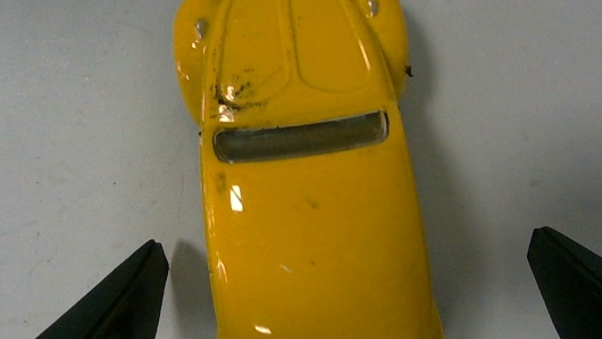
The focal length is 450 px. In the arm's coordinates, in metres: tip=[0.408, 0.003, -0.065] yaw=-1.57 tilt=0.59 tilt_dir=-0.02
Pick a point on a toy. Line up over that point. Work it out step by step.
Toy: at (308, 206)
Where the gripper would land: (326, 243)
Gap right in the picture ≈ -0.005 m
Gap up in the picture ≈ 0.009 m
Picture right, in the arm's axes = (cos(yaw), sin(yaw)) = (cos(-1.57), sin(-1.57)) = (0.001, -1.000)
Picture up, in the arm's axes = (-sin(yaw), cos(yaw)) = (1.000, 0.001)
Move = gap right * picture right + gap up * picture up = -0.005 * (0.001, -1.000) + 0.009 * (1.000, 0.001) = (0.009, 0.005) m
New position = tip + move = (0.408, 0.003) + (0.009, 0.005) = (0.417, 0.008) m
Length of the move = sqrt(0.009^2 + 0.005^2) = 0.010 m
Lined up already (within 0.02 m)? 0.010 < 0.02, so yes
